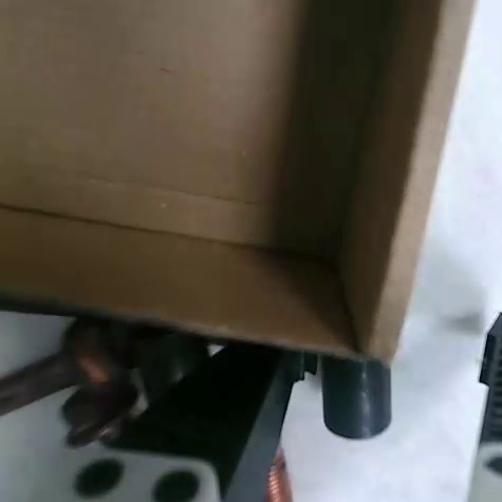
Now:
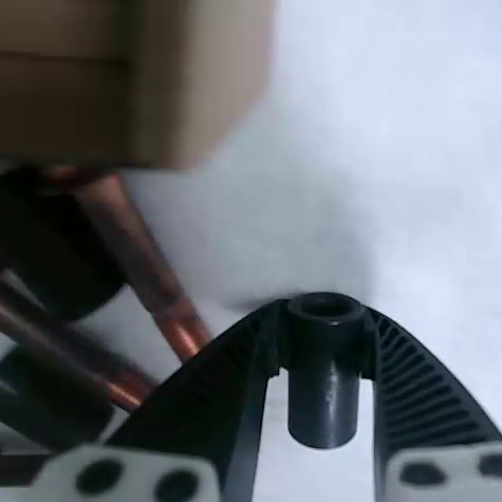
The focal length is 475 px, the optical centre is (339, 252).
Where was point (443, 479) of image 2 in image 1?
on the gripper
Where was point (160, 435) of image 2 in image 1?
on the gripper
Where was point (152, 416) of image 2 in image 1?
on the gripper
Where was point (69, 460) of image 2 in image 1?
on the gripper
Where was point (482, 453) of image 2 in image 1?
on the gripper
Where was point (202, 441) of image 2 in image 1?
on the gripper
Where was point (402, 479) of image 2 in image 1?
on the gripper
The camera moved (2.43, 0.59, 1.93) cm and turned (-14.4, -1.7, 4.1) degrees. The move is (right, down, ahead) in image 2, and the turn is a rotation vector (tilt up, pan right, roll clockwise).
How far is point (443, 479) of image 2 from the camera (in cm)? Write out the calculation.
Match in image 1: it moves with the camera, so can't triangulate
Depth ~ 7.4 cm
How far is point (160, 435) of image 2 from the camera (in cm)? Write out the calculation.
Match in image 1: it moves with the camera, so can't triangulate
Depth ~ 8.3 cm
